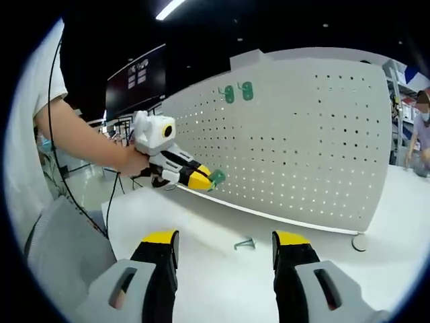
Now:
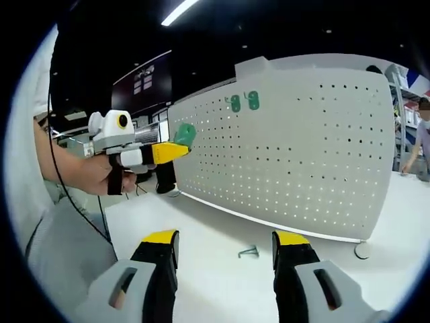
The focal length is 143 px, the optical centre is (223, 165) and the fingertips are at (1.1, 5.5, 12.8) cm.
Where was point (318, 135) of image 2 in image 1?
[313, 125]
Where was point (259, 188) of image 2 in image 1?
[254, 179]
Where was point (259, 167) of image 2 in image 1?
[254, 158]
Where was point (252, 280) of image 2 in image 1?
[249, 273]
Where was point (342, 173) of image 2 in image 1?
[338, 164]
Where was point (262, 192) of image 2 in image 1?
[257, 183]
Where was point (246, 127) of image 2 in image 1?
[240, 118]
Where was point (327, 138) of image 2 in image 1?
[323, 129]
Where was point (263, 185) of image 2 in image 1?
[258, 176]
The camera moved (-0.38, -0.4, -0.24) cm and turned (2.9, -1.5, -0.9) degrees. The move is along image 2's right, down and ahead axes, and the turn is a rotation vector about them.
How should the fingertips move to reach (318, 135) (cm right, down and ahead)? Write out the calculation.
In image 1: (313, 125)
Lens distortion: too large to triangulate
Depth: about 22.7 cm
Right of the camera: about 18.4 cm
Down from the camera: about -5.8 cm
Offset = (right, down, depth) - fingertips = (18.4, -5.8, 22.7) - (1.1, 5.5, 12.8) = (17.3, -11.3, 9.9) cm
Between the fingers? no
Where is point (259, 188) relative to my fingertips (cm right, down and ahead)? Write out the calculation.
In image 1: (254, 179)
Lens distortion: small
Without the rotation = (254, 179) rotated by (-2.9, 1.5, 0.9) degrees = (258, 187)
Disparity in x = 258 - 259 = -1 px, too small to triangulate
Depth: about 34.5 cm
Right of the camera: about 8.9 cm
Down from the camera: about 5.7 cm
Offset = (right, down, depth) - fingertips = (8.9, 5.7, 34.5) - (1.1, 5.5, 12.8) = (7.8, 0.2, 21.7) cm
Between the fingers? no
